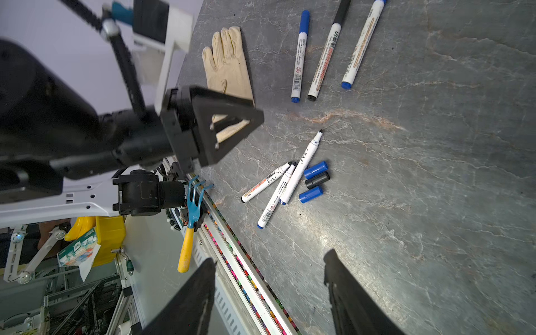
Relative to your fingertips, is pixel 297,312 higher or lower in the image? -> Pixel 297,312 is lower in the image.
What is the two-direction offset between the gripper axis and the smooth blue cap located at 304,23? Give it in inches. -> The alignment correction needed for the smooth blue cap located at 304,23 in the tool frame is 2.2 inches to the right and 5.4 inches up.
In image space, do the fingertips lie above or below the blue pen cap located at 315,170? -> In the photo, the fingertips are below the blue pen cap located at 315,170.
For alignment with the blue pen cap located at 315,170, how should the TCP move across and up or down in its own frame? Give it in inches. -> The alignment correction needed for the blue pen cap located at 315,170 in the tool frame is 2.6 inches to the right and 1.8 inches down.
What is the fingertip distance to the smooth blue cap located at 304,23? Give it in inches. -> About 13.1 inches from the smooth blue cap located at 304,23.
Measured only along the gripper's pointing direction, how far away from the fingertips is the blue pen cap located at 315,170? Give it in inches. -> Still 6.8 inches.
